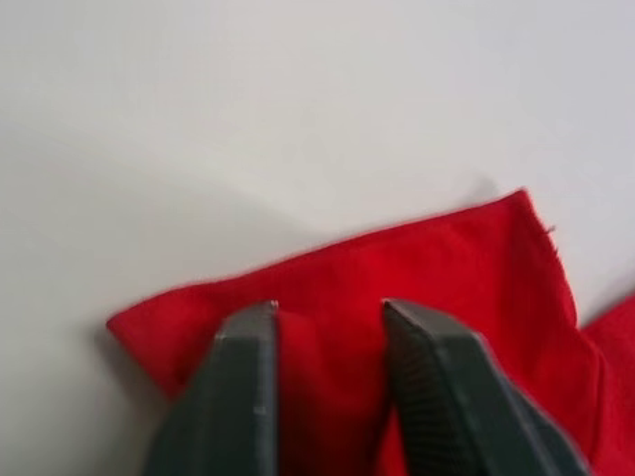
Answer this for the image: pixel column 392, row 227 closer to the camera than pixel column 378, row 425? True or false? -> false
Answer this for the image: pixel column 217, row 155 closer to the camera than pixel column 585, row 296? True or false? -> true
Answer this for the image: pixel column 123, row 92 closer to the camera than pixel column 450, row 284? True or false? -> true
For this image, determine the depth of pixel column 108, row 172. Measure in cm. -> 9.7
